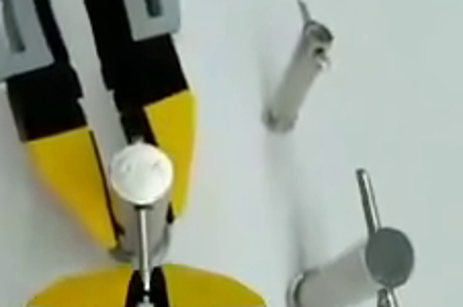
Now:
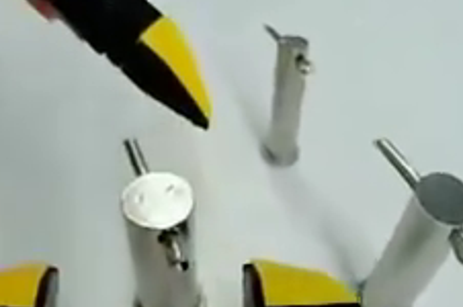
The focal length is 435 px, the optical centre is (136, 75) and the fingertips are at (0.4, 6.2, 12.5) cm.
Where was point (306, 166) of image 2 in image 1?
[297, 142]
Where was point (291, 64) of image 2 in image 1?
[310, 51]
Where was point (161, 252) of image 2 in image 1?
[135, 216]
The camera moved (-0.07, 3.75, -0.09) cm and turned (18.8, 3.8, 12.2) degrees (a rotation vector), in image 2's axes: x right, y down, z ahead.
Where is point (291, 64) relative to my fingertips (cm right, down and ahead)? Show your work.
In image 1: (310, 51)
Lens distortion: large, but it has little effect on this depth
Corrected for the turn = (310, 51) rotated by (-18.8, -3.8, -12.2) degrees = (287, 161)
Disparity in y = 161 − 64 = 97 px
Pixels from centre = 161 − 75 = 86 px
Depth = (focal length × move down − pixels from centre × move ahead) / disparity = (435 × 3.75 − 86 × (-0.09)) / 97 = (1631.25 − (-7.74)) / 97 = 1638.99 / 97 = 16.9 cm
Right of the camera ≈ 6.3 cm
Down from the camera ≈ -0.5 cm
Offset = (right, down, depth) − fingertips = (6.3, -0.5, 16.9) − (0.4, 6.2, 12.5) = (5.9, -6.7, 4.4) cm
Would the fingertips close on that exact spot? no
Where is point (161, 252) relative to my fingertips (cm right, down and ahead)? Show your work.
In image 1: (135, 216)
Lens distortion: large, but it has little effect on this depth
Corrected for the turn = (135, 216) rotated by (-18.8, -3.8, -12.2) degrees = (156, 398)
Disparity in y = 398 − 252 = 146 px
Pixels from centre = 398 − 75 = 323 px
Depth = (focal length × move down − pixels from centre × move ahead) / disparity = (435 × 3.75 − 323 × (-0.09)) / 146 = (1631.25 − (-29.07)) / 146 = 1660.32 / 146 = 11.4 cm
Right of the camera ≈ 0.7 cm
Down from the camera ≈ 4.9 cm
Offset = (right, down, depth) − fingertips = (0.7, 4.9, 11.4) − (0.4, 6.2, 12.5) = (0.3, -1.3, -1.1) cm
Would the fingertips close on that exact spot? maybe
